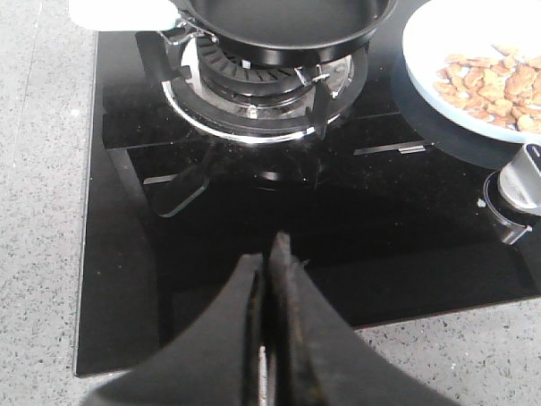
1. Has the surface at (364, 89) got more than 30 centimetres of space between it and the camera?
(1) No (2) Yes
(2) Yes
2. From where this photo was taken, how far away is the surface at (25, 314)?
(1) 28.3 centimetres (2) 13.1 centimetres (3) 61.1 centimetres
(1) 28.3 centimetres
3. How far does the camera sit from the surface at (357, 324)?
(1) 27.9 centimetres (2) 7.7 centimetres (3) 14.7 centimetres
(1) 27.9 centimetres
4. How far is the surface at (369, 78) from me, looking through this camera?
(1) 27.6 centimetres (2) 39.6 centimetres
(2) 39.6 centimetres
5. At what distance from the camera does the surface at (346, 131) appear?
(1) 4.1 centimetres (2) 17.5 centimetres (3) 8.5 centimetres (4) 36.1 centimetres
(4) 36.1 centimetres
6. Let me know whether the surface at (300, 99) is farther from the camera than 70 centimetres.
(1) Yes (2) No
(2) No
